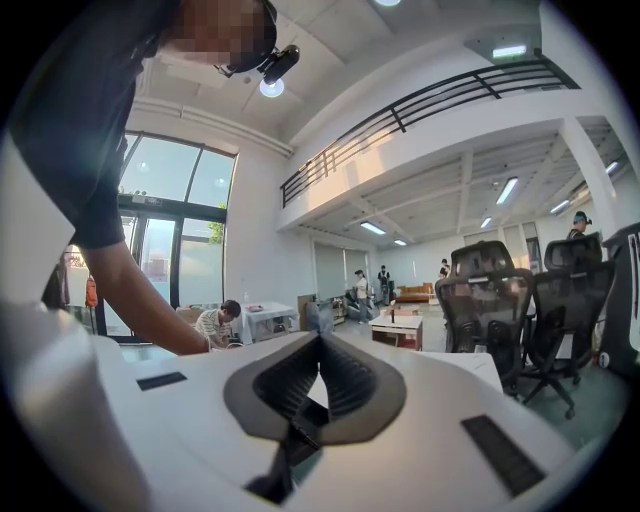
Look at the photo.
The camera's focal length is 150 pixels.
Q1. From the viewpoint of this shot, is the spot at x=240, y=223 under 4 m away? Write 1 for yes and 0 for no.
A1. 1

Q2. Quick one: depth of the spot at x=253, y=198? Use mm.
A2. 3372 mm

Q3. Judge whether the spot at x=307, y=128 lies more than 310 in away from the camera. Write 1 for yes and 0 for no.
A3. 0

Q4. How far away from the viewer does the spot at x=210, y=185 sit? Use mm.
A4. 2847 mm

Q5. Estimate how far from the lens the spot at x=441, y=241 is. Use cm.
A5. 505.0 cm

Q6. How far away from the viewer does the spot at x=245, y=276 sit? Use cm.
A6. 305.2 cm

